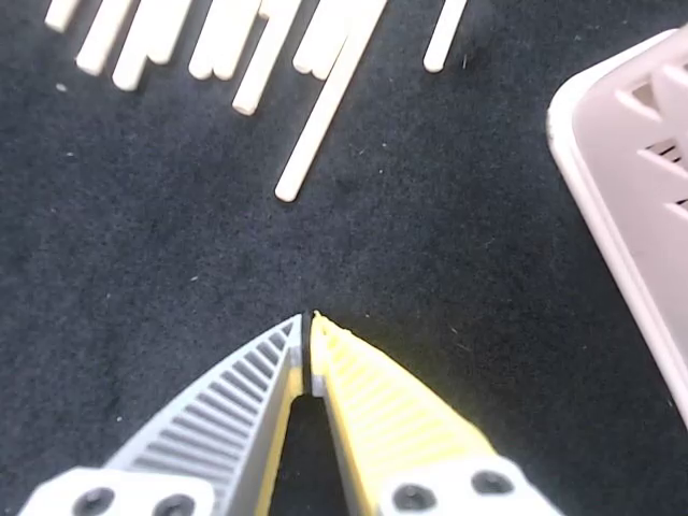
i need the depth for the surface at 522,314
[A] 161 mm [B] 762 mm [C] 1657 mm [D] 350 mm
A
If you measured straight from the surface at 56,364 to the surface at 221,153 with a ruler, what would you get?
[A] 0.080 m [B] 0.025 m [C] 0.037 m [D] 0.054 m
A
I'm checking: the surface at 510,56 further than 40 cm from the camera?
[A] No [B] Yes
A
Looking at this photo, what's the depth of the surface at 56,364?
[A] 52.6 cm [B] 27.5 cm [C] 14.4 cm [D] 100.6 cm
C
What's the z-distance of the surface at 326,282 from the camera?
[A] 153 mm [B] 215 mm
A
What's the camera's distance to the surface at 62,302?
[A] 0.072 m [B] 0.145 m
B
